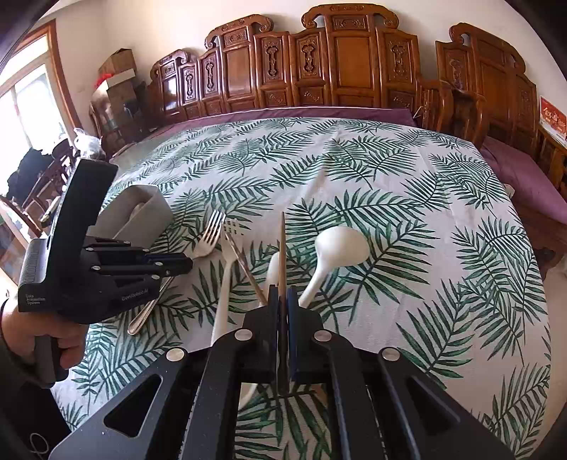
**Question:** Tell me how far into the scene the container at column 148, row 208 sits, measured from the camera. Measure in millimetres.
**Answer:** I'd estimate 254 mm.

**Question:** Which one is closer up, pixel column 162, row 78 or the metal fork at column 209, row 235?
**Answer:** The metal fork at column 209, row 235, it seems.

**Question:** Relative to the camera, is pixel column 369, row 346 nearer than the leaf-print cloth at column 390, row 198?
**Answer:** yes

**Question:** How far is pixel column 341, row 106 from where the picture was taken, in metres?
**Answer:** Close to 0.985 m.

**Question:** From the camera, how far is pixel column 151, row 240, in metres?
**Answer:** 0.272 m, roughly.

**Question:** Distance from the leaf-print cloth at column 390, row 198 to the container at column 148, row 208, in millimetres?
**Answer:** Best guess: 323 mm.

